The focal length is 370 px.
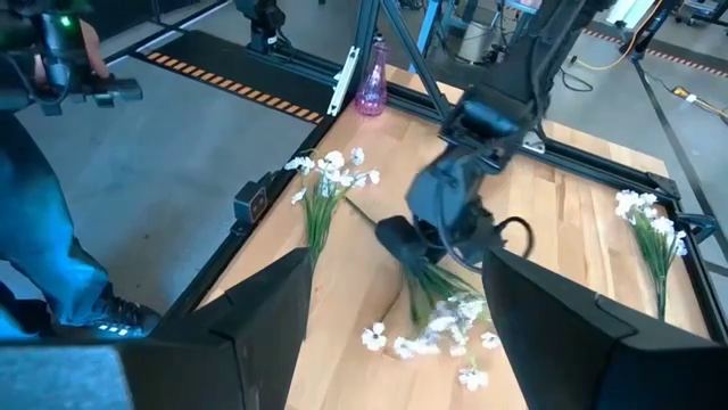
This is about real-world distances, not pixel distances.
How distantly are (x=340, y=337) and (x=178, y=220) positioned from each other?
4.273ft

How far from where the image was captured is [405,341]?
488 millimetres

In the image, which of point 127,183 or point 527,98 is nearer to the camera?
point 527,98

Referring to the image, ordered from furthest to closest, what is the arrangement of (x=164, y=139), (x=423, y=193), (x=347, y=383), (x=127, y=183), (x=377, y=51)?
1. (x=164, y=139)
2. (x=127, y=183)
3. (x=377, y=51)
4. (x=347, y=383)
5. (x=423, y=193)

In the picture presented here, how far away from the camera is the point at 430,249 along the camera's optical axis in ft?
1.522

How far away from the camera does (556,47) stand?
0.402 meters

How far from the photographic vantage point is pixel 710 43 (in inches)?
182.26

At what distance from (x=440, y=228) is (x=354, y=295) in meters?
0.196

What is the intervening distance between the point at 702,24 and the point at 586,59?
3.076 m

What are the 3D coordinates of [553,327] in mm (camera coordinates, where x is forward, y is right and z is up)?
(75, 39, -26)

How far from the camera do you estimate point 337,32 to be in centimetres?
301.0

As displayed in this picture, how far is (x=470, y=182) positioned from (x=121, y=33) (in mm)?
2782

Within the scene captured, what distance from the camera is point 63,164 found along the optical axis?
1.627m

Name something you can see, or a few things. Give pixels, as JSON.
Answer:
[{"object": "person", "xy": [41, 171]}]

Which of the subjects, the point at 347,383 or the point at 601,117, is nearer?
the point at 347,383

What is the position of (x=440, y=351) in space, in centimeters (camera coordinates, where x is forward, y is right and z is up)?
(48.7, 10.4, -19.7)

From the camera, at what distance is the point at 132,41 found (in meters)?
2.357

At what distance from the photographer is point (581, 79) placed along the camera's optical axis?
10.917 feet
